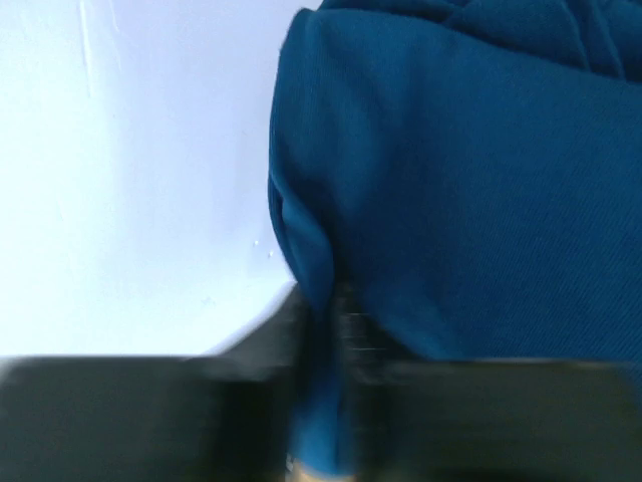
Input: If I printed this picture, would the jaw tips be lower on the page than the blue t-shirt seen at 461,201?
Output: Yes.
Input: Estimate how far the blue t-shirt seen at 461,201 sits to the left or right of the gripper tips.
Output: Just about 0.048 m to the right.
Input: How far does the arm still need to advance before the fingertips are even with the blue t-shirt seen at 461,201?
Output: 0.011 m along the approach axis.
